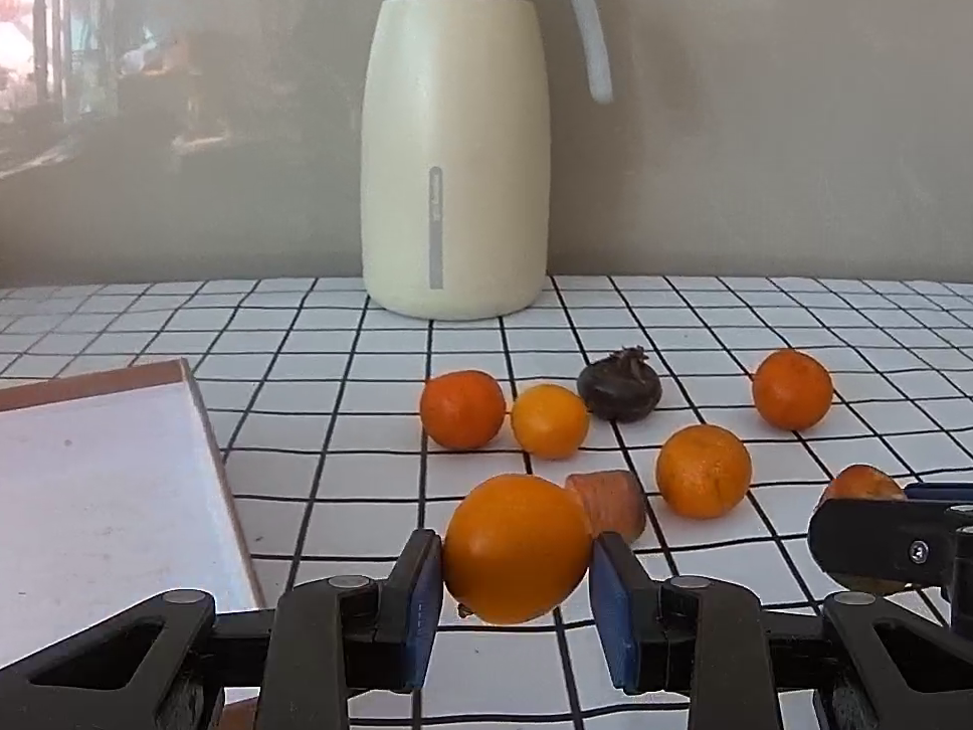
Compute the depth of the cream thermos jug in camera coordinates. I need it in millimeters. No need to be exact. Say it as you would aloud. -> Four hundred fifty-seven millimetres
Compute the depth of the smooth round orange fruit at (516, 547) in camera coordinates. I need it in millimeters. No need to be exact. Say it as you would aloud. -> One hundred forty-six millimetres
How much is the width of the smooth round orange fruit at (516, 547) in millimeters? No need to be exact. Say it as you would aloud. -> Twenty-nine millimetres
